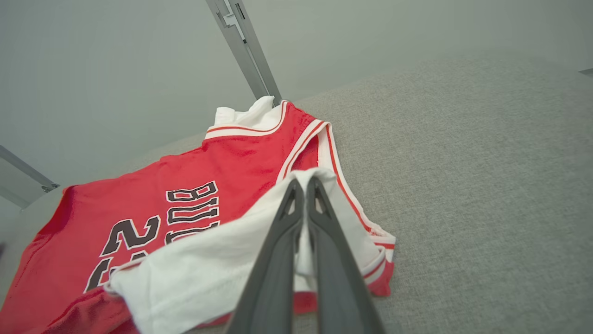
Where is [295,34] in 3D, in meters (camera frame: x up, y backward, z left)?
(0.290, -0.497, -0.002)

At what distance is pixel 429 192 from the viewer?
18.1 centimetres

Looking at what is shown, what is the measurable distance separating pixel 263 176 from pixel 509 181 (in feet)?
0.690

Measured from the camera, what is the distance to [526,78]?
0.235m

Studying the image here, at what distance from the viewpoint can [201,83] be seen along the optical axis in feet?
1.867

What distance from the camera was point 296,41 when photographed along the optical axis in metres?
0.508

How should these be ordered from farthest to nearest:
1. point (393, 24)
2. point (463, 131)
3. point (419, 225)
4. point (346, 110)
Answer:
point (393, 24), point (346, 110), point (463, 131), point (419, 225)

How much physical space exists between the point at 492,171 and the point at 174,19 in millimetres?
587

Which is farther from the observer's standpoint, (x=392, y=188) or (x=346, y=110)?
(x=346, y=110)

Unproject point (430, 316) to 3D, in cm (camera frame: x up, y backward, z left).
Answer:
(-8.8, -13.0, -8.0)

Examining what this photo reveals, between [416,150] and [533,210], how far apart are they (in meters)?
0.093

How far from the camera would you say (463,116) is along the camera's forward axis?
22.5 cm

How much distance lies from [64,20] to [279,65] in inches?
18.00

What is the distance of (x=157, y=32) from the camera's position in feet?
1.568

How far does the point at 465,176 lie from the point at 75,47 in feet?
2.445

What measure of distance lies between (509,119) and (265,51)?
0.473 meters

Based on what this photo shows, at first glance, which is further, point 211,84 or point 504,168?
point 211,84

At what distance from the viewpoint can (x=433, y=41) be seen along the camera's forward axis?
0.505 m

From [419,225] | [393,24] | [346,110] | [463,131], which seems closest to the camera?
[419,225]

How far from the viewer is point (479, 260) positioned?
0.461 feet

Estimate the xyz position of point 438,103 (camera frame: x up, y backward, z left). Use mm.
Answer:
(70, -248, -160)

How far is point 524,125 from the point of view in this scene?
197mm
